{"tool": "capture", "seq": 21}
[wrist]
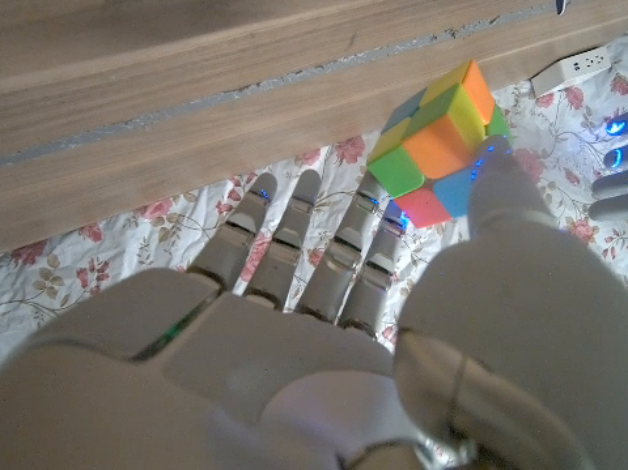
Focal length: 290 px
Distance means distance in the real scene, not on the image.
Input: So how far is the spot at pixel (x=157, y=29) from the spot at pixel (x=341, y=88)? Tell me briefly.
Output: It's about 21.8 centimeters.
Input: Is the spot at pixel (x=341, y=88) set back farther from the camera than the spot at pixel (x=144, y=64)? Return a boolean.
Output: True
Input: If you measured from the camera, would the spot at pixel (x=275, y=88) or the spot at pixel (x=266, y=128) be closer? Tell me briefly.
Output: The spot at pixel (x=275, y=88), I think.
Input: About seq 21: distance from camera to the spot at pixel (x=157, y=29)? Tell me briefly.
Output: Approximately 20.0 centimeters.
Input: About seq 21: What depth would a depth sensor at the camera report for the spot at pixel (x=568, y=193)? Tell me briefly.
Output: I'd estimate 58.6 centimeters.
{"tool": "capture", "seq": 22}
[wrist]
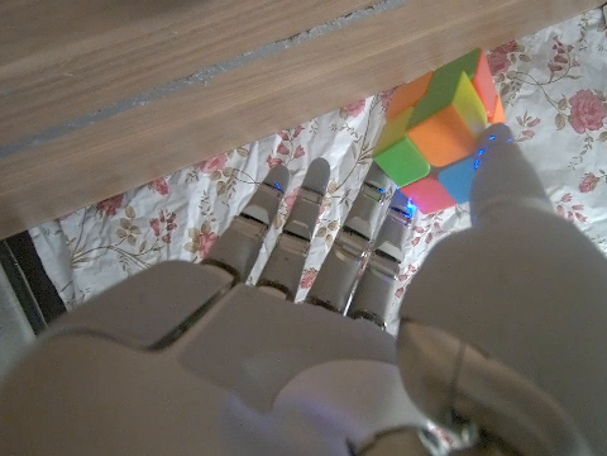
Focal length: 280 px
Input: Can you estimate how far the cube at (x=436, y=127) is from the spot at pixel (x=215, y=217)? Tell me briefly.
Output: Close to 50.9 centimeters.
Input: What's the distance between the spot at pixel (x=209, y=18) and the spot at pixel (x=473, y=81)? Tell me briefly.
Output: roughly 20.2 centimeters
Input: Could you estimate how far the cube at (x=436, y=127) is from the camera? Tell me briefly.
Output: Looks like 11.5 centimeters.
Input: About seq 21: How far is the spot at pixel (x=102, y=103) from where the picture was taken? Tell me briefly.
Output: 24.7 centimeters.
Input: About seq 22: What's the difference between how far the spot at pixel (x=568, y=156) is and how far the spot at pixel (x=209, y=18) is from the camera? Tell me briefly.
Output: That's about 24.5 centimeters.
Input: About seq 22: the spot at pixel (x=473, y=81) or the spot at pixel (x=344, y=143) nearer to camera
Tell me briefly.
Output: That's the spot at pixel (x=473, y=81).
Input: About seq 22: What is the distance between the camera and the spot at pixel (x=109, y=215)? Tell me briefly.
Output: It's 59.2 centimeters away.
